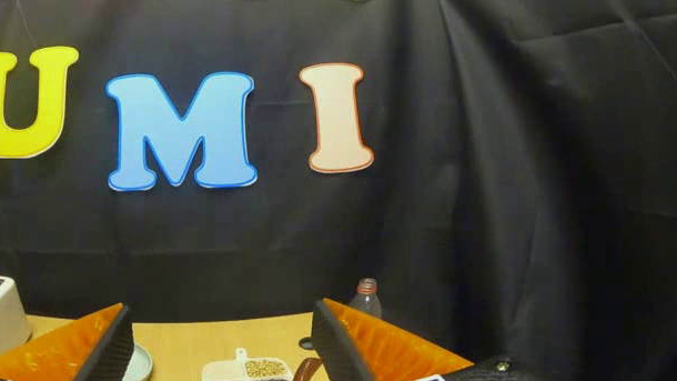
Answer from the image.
| range to the small bottle at (365, 297) | 0.532 m |
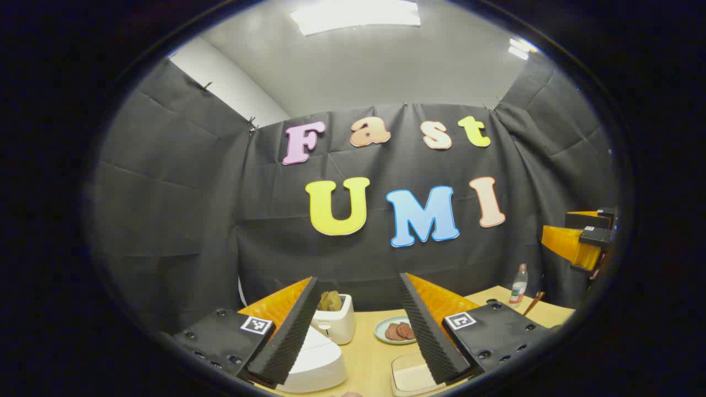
| range to the point at (331, 192) | 0.961 m |
